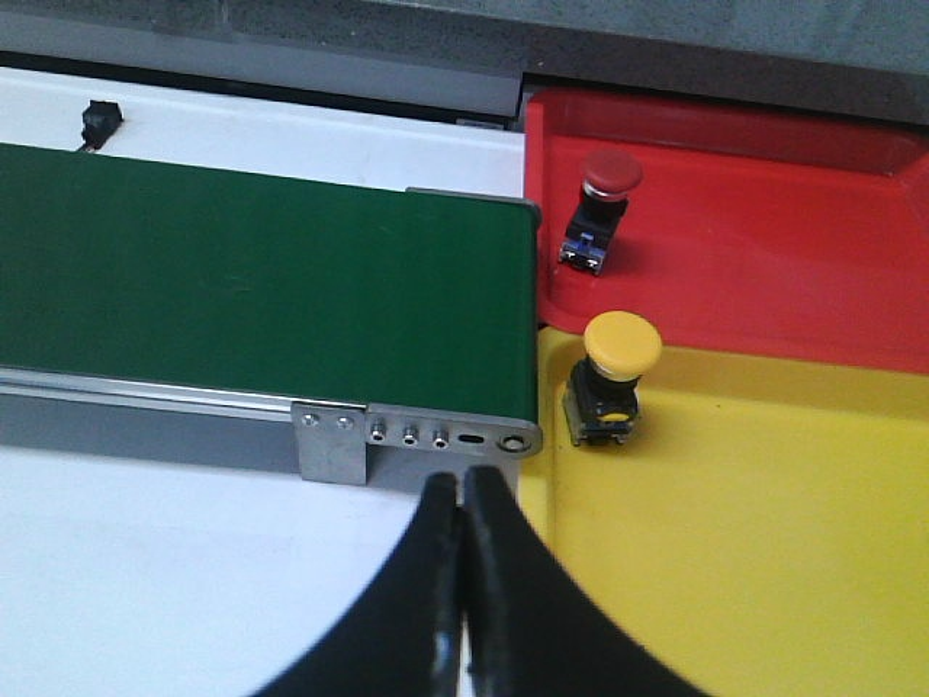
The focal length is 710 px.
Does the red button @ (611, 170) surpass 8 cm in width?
nope

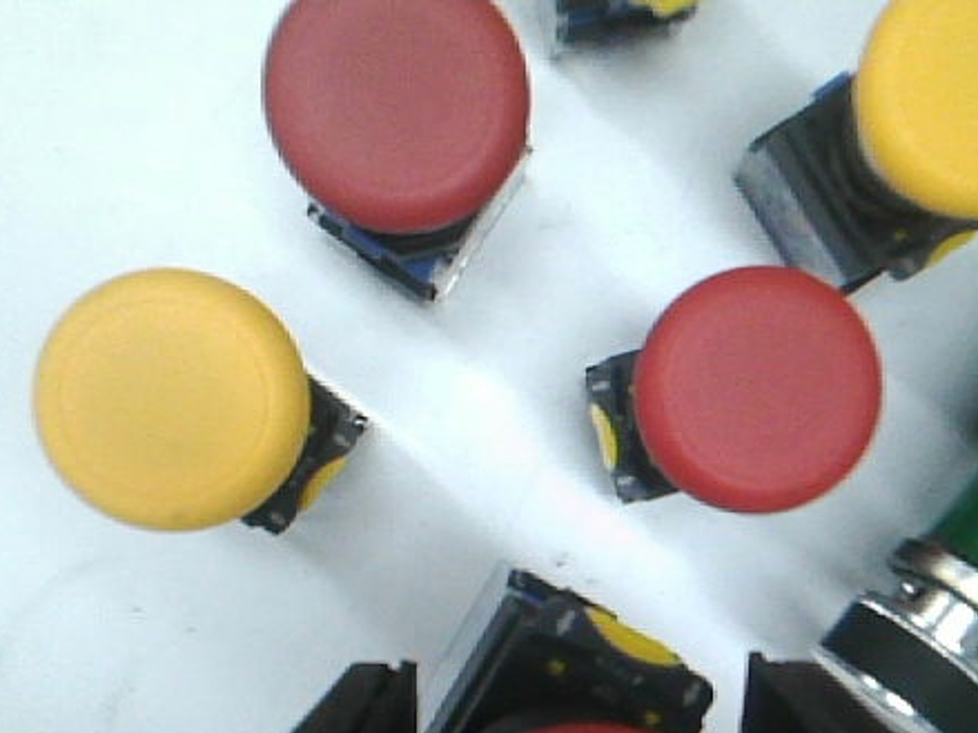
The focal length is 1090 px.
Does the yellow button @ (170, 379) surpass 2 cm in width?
yep

